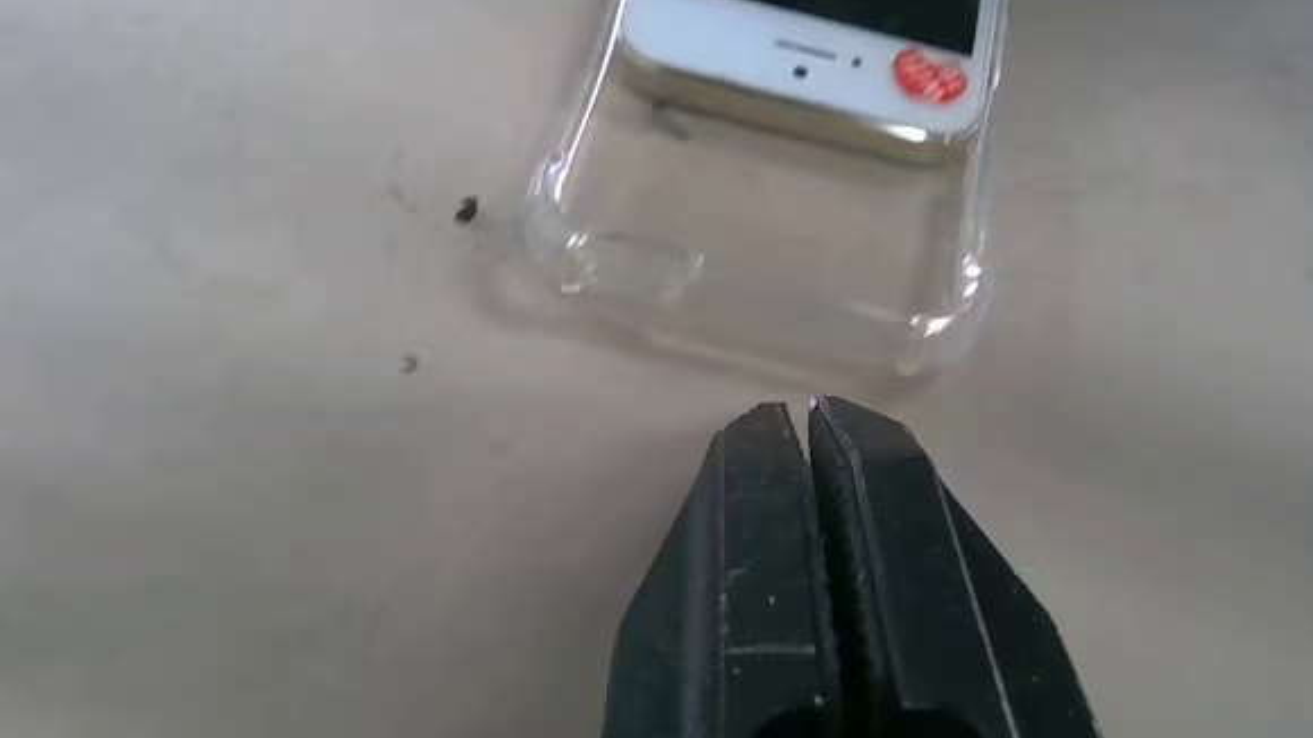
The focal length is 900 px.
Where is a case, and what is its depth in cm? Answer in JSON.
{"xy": [761, 256], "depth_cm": 11.5}
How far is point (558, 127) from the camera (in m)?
0.119
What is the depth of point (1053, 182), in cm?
12.8
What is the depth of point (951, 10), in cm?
12.6
